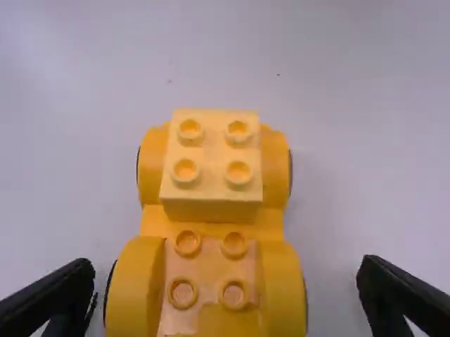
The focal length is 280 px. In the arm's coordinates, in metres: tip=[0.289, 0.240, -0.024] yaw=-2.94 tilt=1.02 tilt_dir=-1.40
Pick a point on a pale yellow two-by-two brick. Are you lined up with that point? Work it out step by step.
Pale yellow two-by-two brick: pixel (212, 158)
Where the gripper would land if lowered straight down: (227, 272)
Gap right in the picture: about -0.006 m
Gap up in the picture: about 0.031 m
Picture right, in the arm's axes = (cos(yaw), sin(yaw)) = (cos(-2.94), sin(-2.94)) = (-0.980, -0.200)
Picture up, in the arm's axes = (-sin(yaw), cos(yaw)) = (0.200, -0.980)
Move = gap right * picture right + gap up * picture up = -0.006 * (-0.980, -0.200) + 0.031 * (0.200, -0.980) = (0.012, -0.029) m
Goal = tip + move = (0.289, 0.240) + (0.012, -0.029) = (0.301, 0.211) m
Distance to move = sqrt(0.012^2 + (-0.029)^2) = 0.031 m
Lined up (within 0.02 m)? 0.031 >= 0.02, so no
